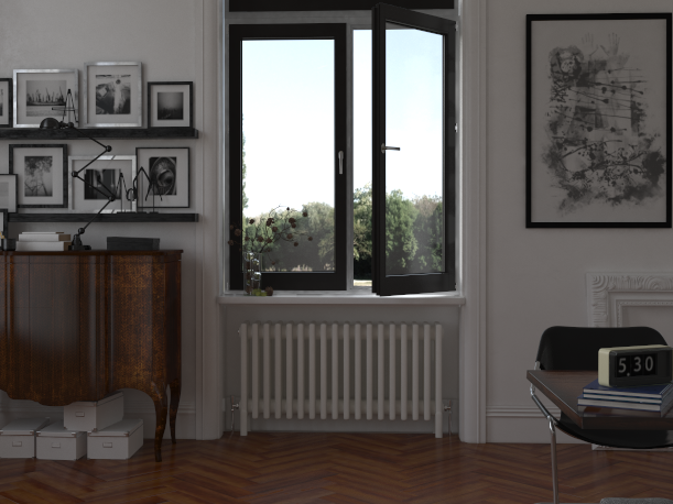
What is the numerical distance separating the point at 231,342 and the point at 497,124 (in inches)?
88.7

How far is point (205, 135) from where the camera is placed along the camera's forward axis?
6.11 meters

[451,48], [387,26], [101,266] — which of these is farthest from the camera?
[451,48]

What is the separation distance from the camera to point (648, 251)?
6.08 m

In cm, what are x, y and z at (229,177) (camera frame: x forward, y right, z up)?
(640, -70, 49)

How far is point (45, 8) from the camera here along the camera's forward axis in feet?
20.2

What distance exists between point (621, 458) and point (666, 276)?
1146 mm

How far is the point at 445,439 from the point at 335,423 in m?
0.76

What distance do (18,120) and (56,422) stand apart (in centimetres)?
191

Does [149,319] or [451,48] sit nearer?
[149,319]

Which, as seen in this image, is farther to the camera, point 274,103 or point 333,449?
point 274,103

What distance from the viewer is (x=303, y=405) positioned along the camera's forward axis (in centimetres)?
629

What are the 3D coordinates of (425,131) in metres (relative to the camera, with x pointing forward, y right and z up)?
(6.16, 0.56, 0.76)

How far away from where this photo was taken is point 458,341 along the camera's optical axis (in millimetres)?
6505

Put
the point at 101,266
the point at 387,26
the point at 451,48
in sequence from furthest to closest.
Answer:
the point at 451,48
the point at 387,26
the point at 101,266

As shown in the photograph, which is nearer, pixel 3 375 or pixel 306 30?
pixel 3 375

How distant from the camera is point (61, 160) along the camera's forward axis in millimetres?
6132

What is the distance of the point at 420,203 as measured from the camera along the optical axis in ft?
20.1

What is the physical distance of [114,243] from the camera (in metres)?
5.81

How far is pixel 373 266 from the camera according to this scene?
584 centimetres

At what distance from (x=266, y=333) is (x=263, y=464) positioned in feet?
3.32

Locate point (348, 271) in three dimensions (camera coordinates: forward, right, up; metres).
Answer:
(6.40, 0.08, -0.13)

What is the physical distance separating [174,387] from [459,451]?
1775 millimetres
